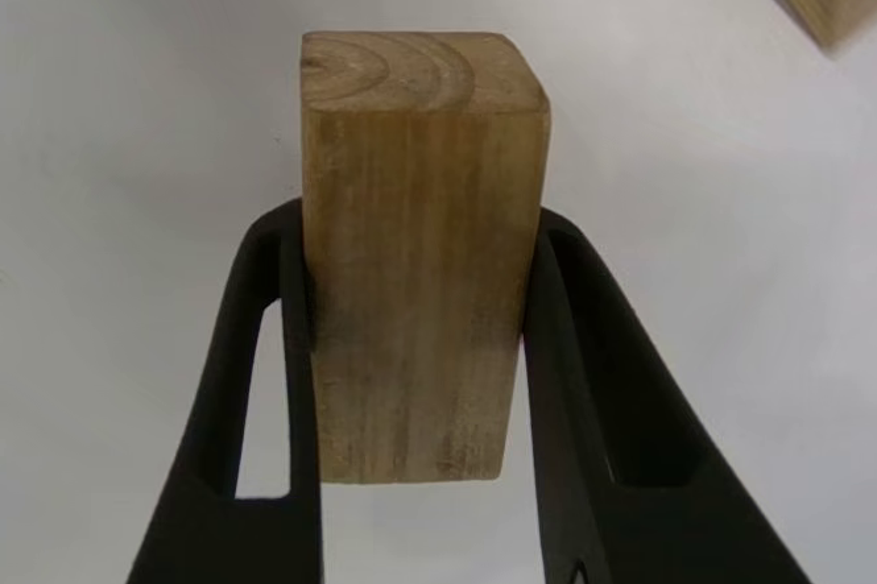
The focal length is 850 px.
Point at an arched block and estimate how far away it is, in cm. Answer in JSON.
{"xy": [422, 257], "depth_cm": 10.7}
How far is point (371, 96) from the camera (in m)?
0.101
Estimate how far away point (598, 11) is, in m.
0.164
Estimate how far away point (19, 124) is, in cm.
16.8
